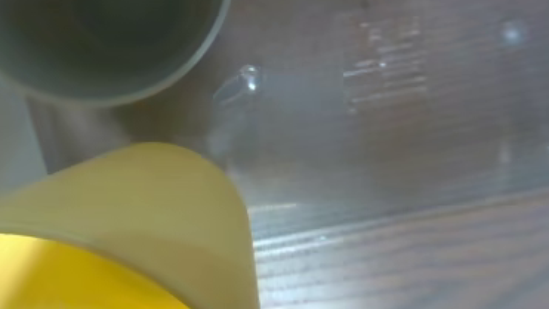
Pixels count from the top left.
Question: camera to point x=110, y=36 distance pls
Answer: 19.8 centimeters

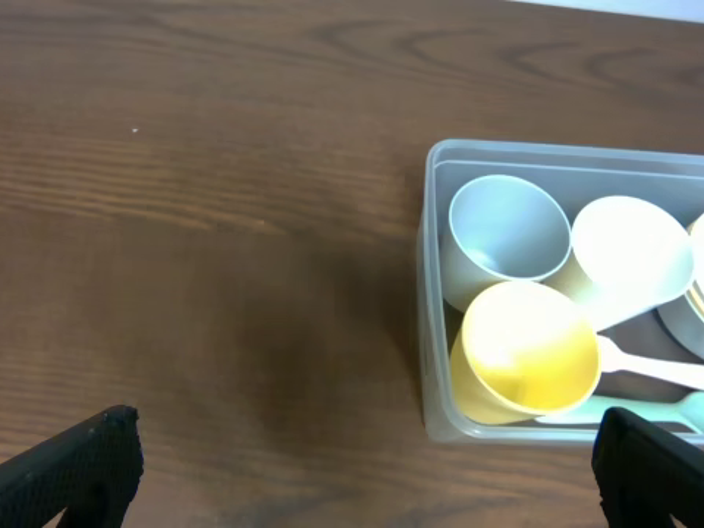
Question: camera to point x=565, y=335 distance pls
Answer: 27.1 centimeters

